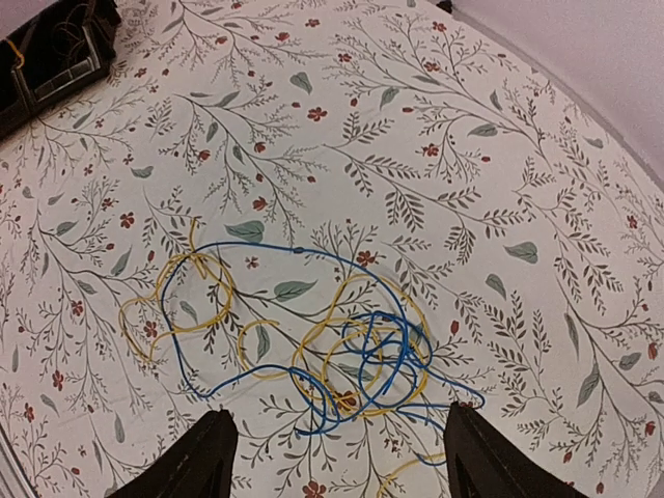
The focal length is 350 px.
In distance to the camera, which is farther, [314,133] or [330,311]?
[314,133]

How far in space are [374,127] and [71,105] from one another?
383mm

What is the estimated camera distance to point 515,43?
1.116ft

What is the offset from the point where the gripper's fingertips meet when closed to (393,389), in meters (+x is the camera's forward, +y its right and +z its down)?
(0.143, 0.042, 0.050)

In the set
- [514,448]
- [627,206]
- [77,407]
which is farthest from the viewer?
[627,206]

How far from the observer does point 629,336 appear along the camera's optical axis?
23.2cm

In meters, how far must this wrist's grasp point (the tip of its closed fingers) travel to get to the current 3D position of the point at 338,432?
0.157

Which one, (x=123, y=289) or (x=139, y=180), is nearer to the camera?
(x=123, y=289)

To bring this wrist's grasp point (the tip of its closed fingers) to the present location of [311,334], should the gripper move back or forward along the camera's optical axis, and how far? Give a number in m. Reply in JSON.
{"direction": "forward", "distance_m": 0.158}

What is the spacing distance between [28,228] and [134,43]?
0.273 m

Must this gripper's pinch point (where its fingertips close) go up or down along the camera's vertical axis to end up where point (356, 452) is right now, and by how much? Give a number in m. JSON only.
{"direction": "down", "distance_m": 0.095}

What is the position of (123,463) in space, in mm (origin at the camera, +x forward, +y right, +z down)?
(222, -176, 182)

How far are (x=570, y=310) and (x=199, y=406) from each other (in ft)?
1.000

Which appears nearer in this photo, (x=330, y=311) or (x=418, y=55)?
(x=330, y=311)

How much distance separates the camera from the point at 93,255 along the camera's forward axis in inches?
10.95

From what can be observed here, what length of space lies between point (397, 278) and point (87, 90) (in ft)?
1.429

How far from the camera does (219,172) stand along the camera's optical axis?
0.968 feet

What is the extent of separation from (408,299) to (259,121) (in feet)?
0.671

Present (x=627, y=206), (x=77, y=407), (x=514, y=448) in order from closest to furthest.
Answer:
(x=514, y=448) < (x=77, y=407) < (x=627, y=206)

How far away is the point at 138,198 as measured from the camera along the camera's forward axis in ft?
0.960

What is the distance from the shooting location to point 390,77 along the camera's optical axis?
31.9cm

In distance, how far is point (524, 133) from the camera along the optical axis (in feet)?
0.968

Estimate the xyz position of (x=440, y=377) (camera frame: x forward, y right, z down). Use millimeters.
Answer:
(222, 73, 89)

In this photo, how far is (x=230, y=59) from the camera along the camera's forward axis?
0.339 meters

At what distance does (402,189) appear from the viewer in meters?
0.282

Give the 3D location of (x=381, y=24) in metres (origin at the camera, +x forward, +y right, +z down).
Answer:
(0.346, 0.054, -0.253)

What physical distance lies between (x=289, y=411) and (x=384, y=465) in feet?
0.261
